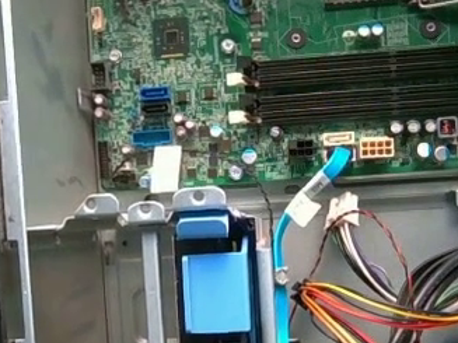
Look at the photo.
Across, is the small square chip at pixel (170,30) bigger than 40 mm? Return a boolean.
false
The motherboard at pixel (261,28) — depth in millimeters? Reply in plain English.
It's roughly 318 mm from the lens.
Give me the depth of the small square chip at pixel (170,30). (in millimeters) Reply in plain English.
I'd say 322 mm.
